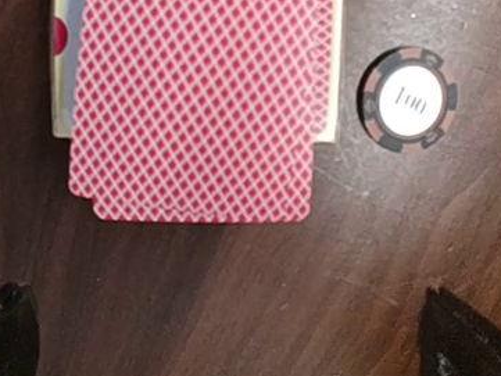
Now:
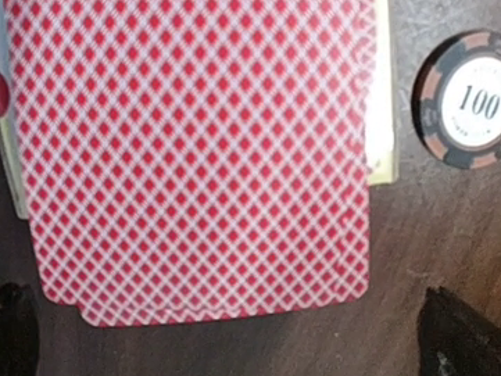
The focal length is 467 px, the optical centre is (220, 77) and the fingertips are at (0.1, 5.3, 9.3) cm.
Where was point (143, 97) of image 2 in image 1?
[162, 54]
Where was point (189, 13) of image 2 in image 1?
out of view
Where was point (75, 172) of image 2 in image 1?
[106, 100]
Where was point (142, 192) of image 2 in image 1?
[150, 120]
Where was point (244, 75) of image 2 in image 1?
[230, 48]
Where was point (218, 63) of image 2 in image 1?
[215, 37]
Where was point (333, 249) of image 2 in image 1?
[286, 173]
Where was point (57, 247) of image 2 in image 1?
[84, 153]
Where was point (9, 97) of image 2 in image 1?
[67, 40]
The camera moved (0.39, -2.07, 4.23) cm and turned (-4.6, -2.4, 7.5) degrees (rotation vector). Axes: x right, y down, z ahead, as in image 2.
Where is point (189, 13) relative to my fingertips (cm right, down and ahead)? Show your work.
In image 1: out of view, so can't triangulate
Depth ≈ 7.8 cm
Right of the camera = (x − centre x) × depth / focal length = (189 − 220) × 7.8 / 467 = -0.5 cm
Down from the camera = (y − centre y) × depth / focal length = (13 − 77) × 7.8 / 467 = -1.1 cm
From the fingertips = (right, down, depth) − fingertips = (-0.5, -1.1, 7.8) − (0.1, 5.3, 9.3) = (-0.6, -6.4, -1.5) cm
If I closed now, would that point be between the fingertips? no
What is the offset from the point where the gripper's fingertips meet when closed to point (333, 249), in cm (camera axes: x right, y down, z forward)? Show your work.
In image 1: (286, 173)
Lens distortion: large, but it mostly cancels out here
With the camera's turn undone = (286, 173) rotated by (4.6, 2.4, -7.5) degrees = (315, 125)
Shift in y = 125 − 249 = -124 px
Pixels from centre = 125 − 77 = 48 px
Depth = (focal length × move down − pixels from centre × move ahead) / shift = (467 × (-2.07) − 48 × 4.23) / (-124) = (-966.69 − 203.04) / (-124) = -1169.73 / (-124) = 9.4 cm
Right of the camera ≈ 2.5 cm
Down from the camera ≈ 3.7 cm
From the fingertips = (right, down, depth) − fingertips = (2.5, 3.7, 9.4) − (0.1, 5.3, 9.3) = (2.4, -1.6, 0.1) cm
If I closed now, would that point be between the fingertips? maybe
